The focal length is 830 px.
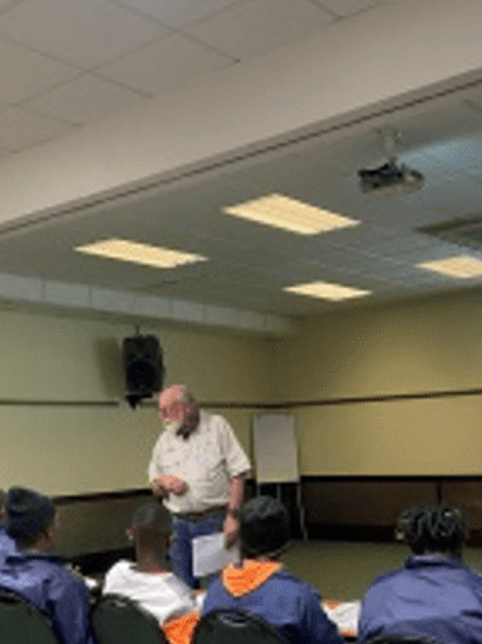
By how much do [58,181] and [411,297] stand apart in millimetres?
5427

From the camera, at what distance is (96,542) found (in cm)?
846

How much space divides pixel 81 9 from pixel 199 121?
814 millimetres

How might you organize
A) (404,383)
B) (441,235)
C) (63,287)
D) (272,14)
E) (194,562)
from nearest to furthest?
(272,14)
(194,562)
(441,235)
(63,287)
(404,383)

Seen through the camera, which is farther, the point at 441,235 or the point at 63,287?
the point at 63,287

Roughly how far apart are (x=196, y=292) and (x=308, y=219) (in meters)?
2.79

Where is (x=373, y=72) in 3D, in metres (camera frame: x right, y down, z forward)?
(0.52, -0.98, 3.31)

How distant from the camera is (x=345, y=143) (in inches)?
174

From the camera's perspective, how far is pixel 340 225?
6.13 metres

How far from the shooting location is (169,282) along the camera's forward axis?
26.2ft

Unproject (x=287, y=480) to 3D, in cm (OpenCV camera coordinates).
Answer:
(58, 199, 1022)

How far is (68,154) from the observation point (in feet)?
14.8

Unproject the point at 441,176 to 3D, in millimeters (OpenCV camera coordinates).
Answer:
(1229, -890, 5072)

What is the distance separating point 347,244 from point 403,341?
317 centimetres

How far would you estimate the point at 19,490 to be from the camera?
333 cm

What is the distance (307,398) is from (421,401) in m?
1.62

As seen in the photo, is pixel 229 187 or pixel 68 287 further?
pixel 68 287

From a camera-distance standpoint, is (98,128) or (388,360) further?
(388,360)

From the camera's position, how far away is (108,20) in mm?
3357

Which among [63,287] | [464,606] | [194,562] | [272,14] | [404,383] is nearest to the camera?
[464,606]

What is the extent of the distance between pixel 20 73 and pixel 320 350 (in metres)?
7.00

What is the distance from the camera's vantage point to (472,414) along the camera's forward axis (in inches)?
354

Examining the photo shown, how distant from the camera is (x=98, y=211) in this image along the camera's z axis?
4.65 m
